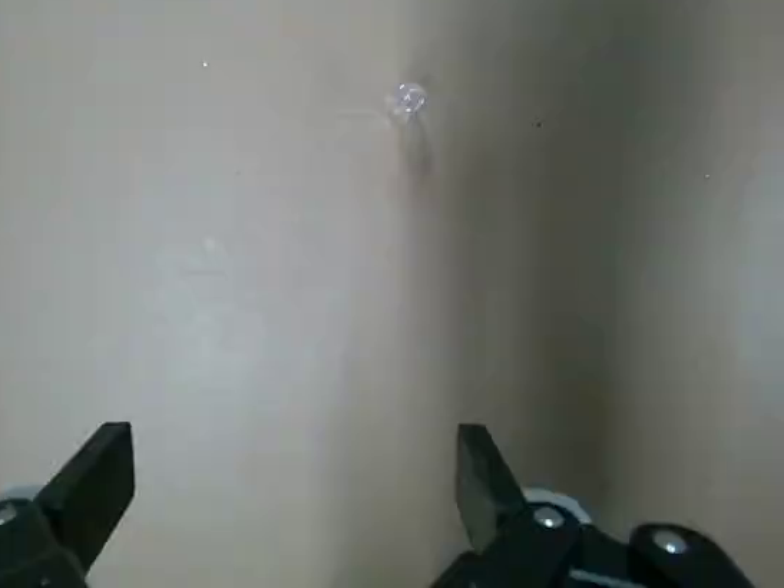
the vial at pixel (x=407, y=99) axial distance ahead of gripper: 41.2 centimeters
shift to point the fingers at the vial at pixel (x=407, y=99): Right by 7.9 centimeters, up by 14.9 centimeters
